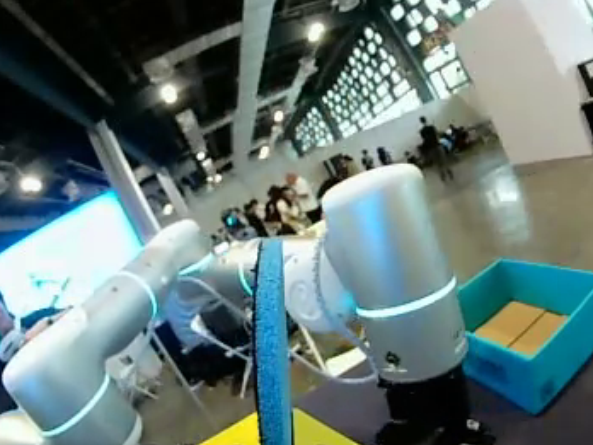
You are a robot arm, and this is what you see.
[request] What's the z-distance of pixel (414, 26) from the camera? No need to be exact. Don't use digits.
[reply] Six hundred fifty-one centimetres
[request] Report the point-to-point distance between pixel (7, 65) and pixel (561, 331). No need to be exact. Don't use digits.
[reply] Five hundred sixty-six centimetres
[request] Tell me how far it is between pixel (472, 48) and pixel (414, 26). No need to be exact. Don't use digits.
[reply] One hundred eighty-three centimetres
